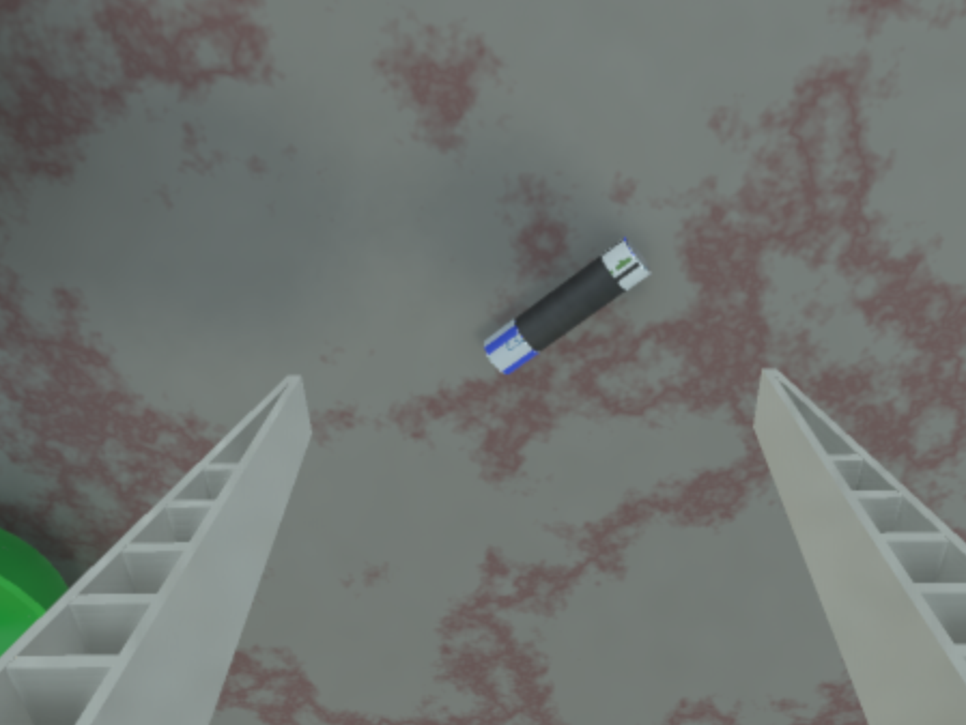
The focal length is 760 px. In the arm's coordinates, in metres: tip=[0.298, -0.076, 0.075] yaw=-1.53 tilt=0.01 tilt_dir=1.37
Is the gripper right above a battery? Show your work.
Battery: pixel (566, 306)
Spot straight below the gripper: (531, 292)
Error right in the image ≈ 0.009 m
Error up in the image ≈ 0.001 m
Image right, in the arm's axes = (cos(yaw), sin(yaw)) = (cos(-1.53), sin(-1.53)) = (0.041, -0.999)
Image up, in the arm's axes = (-sin(yaw), cos(yaw)) = (0.999, 0.041)
Move = error right · image right + error up · image up = 0.009 · (0.041, -0.999) + 0.001 · (0.999, 0.041) = (0.001, -0.009) m
Target = tip + move = (0.298, -0.076) + (0.001, -0.009) = (0.299, -0.085) m
Distance to move = √(0.001² + (-0.009)²) = 0.009 m
Lined up (within 0.02 m)? 0.009 < 0.02, so yes
